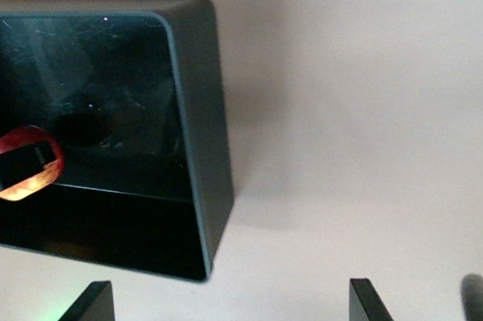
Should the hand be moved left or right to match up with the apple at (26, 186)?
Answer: Left, that's it.
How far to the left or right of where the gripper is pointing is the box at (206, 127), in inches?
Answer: I'd say 1.2 inches left.
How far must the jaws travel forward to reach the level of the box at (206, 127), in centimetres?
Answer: 17.2 centimetres more.
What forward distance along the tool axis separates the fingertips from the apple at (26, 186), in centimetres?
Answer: It's 23.7 centimetres.
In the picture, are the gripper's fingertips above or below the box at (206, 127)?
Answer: The gripper's fingertips appear below the box at (206, 127) in the picture.
